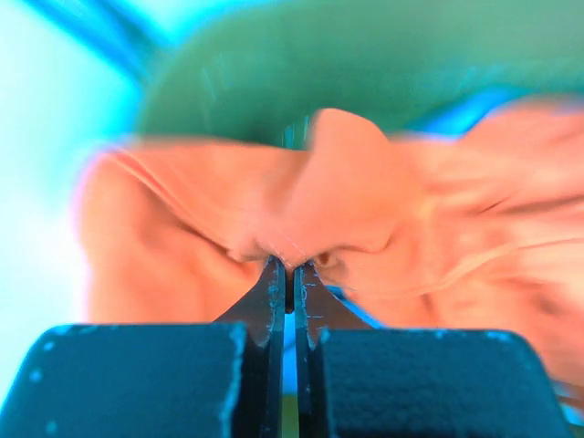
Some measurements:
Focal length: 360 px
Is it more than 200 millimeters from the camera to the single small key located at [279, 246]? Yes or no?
single small key not found
